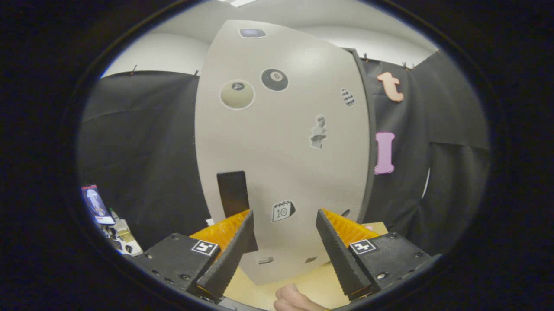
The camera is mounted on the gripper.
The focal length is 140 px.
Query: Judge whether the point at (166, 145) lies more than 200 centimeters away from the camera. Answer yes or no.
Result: No.
